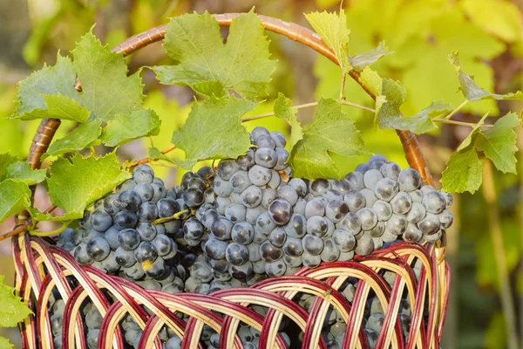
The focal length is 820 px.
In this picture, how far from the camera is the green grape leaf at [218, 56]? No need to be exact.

Maybe 0.59 metres.

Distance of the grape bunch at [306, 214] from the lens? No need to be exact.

0.54 metres.

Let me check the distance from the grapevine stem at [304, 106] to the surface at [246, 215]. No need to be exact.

Just about 0.09 metres.

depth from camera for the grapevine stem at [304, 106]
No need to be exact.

0.57 metres.

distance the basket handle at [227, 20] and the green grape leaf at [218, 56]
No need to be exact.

Close to 0.03 metres.

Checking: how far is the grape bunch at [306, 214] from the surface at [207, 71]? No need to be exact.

Roughly 0.13 metres in a straight line.

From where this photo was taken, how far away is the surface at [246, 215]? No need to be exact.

The depth is 0.54 metres.

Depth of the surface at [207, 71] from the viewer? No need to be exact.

Somewhere near 0.59 metres.

